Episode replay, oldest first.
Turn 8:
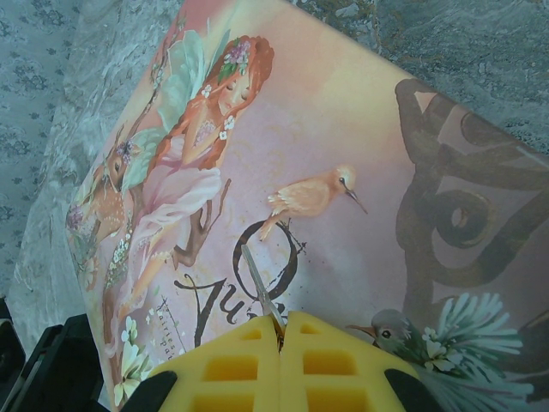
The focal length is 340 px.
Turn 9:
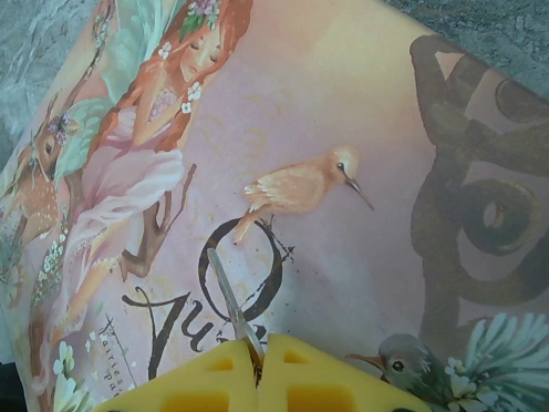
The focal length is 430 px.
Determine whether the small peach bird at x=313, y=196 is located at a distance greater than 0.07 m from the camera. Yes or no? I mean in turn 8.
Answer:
yes
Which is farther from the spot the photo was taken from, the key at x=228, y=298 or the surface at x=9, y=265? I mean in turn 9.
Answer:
the surface at x=9, y=265
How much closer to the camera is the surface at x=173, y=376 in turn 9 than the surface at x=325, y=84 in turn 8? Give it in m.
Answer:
0.032 m
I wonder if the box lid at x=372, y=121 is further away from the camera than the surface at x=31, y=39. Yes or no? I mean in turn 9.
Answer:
no
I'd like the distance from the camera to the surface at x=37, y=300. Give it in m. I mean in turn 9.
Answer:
0.164 m
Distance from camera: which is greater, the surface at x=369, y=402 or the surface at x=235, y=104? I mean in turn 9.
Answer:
the surface at x=235, y=104
